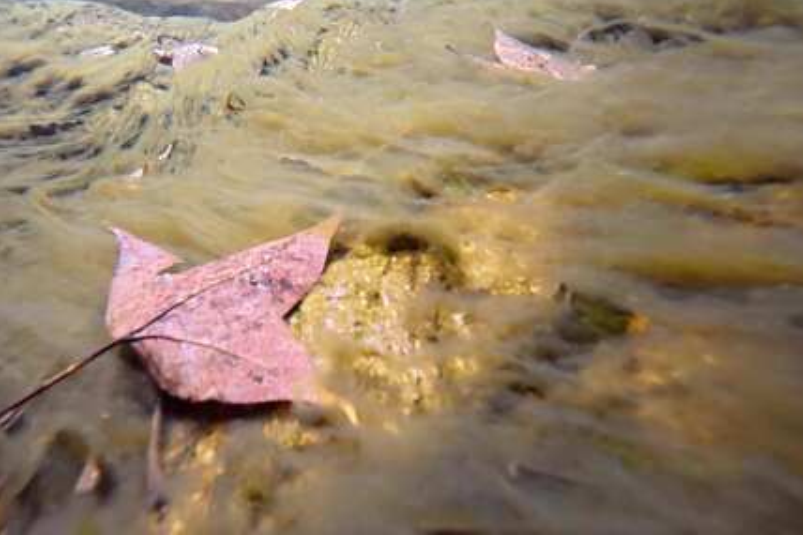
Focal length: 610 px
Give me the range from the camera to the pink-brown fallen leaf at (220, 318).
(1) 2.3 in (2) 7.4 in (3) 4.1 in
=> 2
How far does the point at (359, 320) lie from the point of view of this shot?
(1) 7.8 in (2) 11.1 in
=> 1
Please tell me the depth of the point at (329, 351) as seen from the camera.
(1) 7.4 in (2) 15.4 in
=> 1
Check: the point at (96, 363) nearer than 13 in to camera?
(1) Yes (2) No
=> 1
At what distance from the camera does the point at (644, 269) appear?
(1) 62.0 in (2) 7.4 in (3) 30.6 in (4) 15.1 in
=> 2
